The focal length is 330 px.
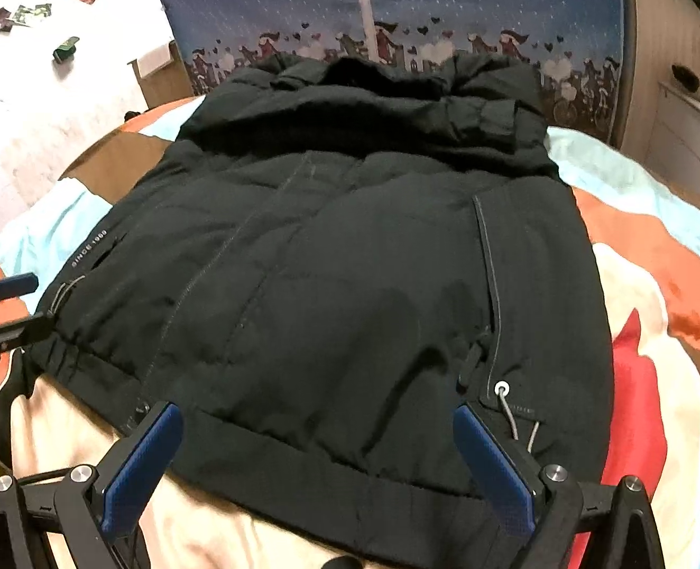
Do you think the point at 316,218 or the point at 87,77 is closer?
the point at 316,218

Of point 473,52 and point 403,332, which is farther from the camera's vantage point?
point 473,52

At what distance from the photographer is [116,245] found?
25.4cm

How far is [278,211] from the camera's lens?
267mm

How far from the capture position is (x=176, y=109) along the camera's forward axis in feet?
1.66

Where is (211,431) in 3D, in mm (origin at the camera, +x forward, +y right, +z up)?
(153, -75, -80)

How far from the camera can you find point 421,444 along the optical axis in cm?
14.1

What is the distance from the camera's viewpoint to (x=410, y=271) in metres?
0.19

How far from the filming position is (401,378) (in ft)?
0.51

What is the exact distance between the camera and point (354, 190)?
278 millimetres

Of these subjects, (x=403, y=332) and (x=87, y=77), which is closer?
(x=403, y=332)

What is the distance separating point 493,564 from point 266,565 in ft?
0.38

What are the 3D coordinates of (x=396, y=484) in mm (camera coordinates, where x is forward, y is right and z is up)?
(133, 24, -94)

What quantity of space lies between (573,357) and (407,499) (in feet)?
0.41

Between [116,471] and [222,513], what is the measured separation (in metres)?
0.12

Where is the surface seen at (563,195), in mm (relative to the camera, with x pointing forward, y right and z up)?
(271, 218, 93)

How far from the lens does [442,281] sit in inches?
7.23

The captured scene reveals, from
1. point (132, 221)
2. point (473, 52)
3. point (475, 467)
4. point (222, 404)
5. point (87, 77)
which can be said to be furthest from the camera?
point (87, 77)

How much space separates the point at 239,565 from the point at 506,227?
295 millimetres

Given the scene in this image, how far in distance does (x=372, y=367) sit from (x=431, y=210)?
13.2cm

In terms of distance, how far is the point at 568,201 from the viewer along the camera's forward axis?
264 mm

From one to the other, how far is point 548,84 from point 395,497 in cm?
106.0

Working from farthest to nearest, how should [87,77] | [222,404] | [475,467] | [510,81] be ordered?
[87,77] > [510,81] > [222,404] > [475,467]
